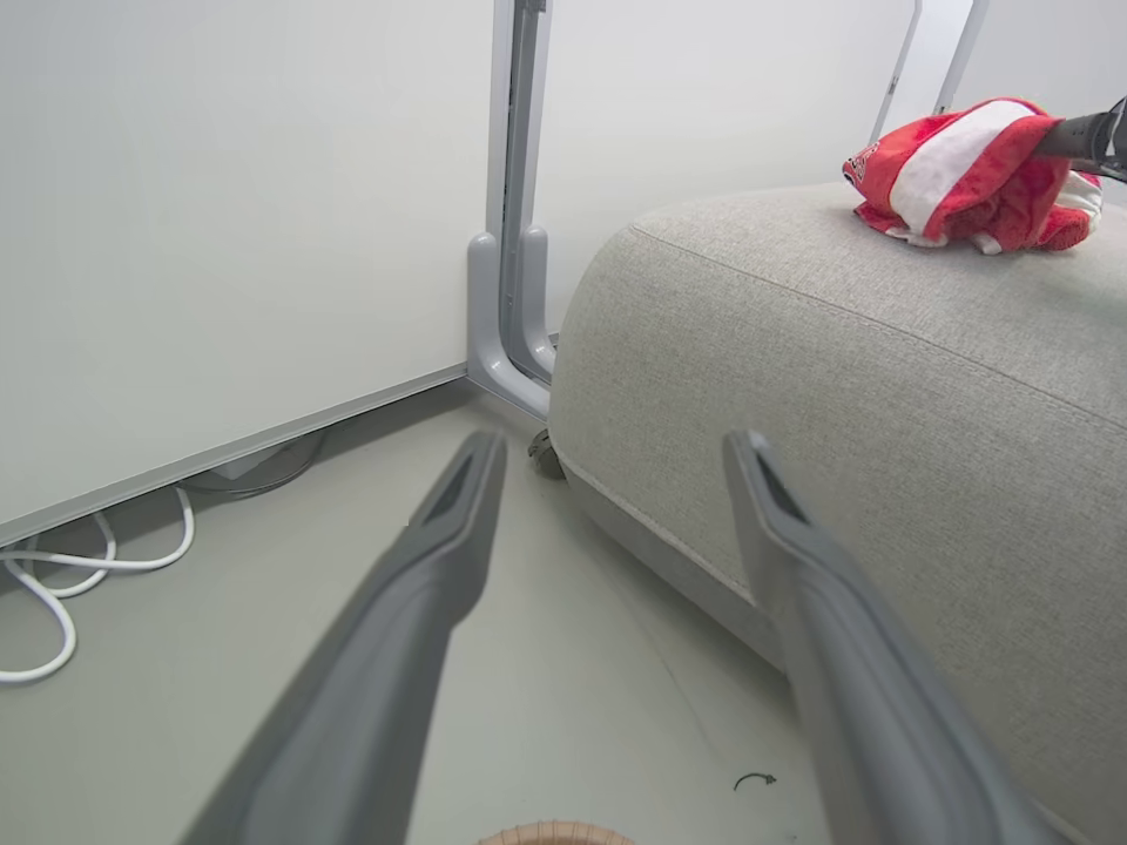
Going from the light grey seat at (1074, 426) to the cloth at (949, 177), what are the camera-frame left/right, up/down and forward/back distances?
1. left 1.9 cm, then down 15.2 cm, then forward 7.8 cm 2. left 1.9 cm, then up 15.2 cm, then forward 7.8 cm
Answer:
2. left 1.9 cm, then up 15.2 cm, then forward 7.8 cm
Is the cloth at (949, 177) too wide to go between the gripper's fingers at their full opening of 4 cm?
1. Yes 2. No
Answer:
1. Yes
